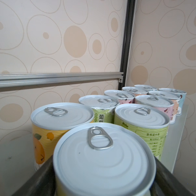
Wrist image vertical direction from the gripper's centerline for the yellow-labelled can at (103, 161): Up
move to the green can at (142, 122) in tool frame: 2 inches to the right, 0 inches up, 2 inches forward
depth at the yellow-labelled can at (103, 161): 3 inches
